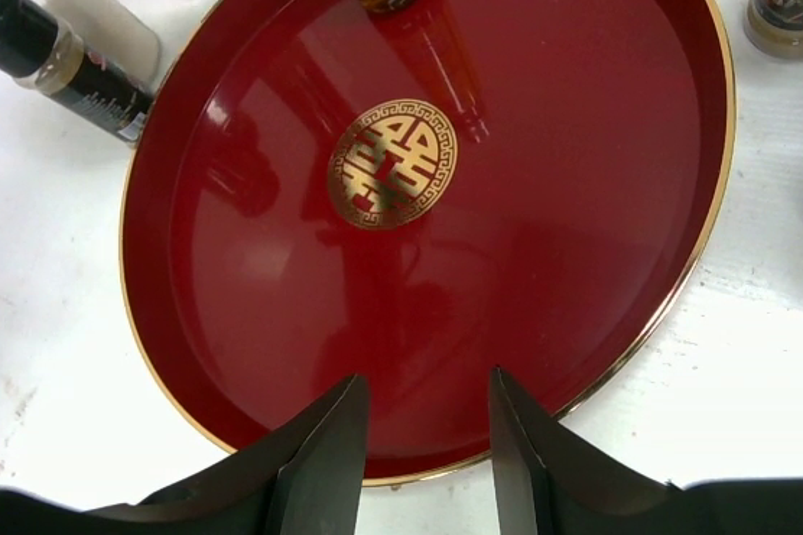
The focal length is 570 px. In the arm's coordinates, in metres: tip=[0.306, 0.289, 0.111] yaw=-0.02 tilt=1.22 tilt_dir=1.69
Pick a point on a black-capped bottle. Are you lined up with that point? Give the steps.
Black-capped bottle: pixel (31, 45)
Going straight down, the gripper lands at: (517, 425)
Offset right in the image ≈ -0.203 m
Offset up in the image ≈ 0.180 m
Image right, in the arm's axes = (cos(yaw), sin(yaw)) = (cos(-0.02), sin(-0.02)) = (1.000, -0.020)
Image up, in the arm's axes = (-sin(yaw), cos(yaw)) = (0.020, 1.000)
Move = offset right × image right + offset up × image up = -0.203 × (1.000, -0.020) + 0.180 × (0.020, 1.000) = (-0.199, 0.184) m
New position = tip + move = (0.306, 0.289) + (-0.199, 0.184) = (0.107, 0.473) m
Length of the move = √((-0.199)² + 0.184²) = 0.271 m
Lined up (within 0.02 m)? 0.271 ≥ 0.02, so no
